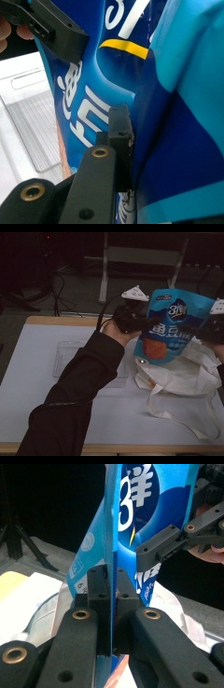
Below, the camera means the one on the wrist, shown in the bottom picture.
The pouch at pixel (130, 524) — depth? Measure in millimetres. 125
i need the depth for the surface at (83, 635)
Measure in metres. 0.062
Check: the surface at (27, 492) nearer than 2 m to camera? Yes.
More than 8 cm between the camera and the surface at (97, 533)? Yes.
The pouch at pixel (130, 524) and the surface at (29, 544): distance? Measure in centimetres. 140.3
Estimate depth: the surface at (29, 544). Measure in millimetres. 1379
